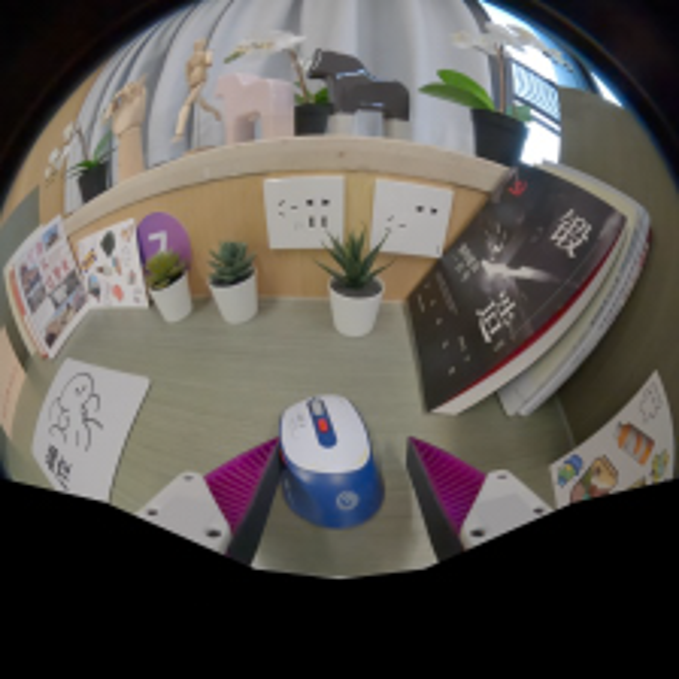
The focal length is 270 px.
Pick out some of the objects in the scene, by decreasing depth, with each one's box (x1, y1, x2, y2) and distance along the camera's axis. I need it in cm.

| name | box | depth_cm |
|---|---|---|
| small potted succulent | [209, 242, 258, 324] | 28.7 |
| purple round sticker | [136, 212, 191, 267] | 28.4 |
| small potted succulent | [315, 230, 394, 336] | 28.1 |
| small potted succulent | [146, 249, 194, 321] | 27.8 |
| white wall socket | [264, 176, 346, 249] | 26.8 |
| white wall socket | [370, 179, 455, 258] | 26.6 |
| black hardcover book | [409, 167, 624, 415] | 15.6 |
| white wall socket | [136, 470, 230, 555] | 7.1 |

